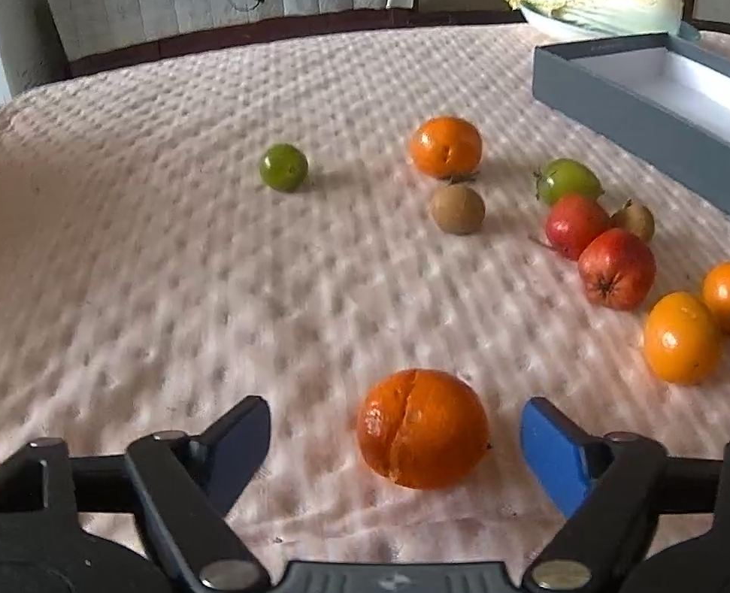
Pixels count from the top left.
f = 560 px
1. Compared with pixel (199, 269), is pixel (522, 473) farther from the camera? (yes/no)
no
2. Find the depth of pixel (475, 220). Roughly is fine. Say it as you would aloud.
eleven inches
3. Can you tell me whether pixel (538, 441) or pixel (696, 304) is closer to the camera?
pixel (538, 441)
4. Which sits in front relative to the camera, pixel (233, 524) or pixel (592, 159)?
pixel (233, 524)
